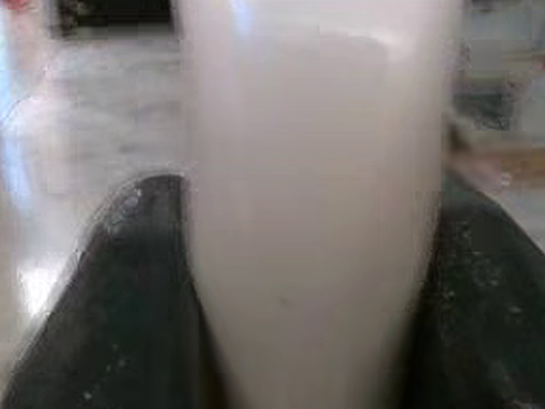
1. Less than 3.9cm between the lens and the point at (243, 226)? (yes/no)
no
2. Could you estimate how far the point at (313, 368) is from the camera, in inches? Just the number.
2.5
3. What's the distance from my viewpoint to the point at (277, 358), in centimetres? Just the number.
6.4
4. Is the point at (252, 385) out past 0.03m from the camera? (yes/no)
yes
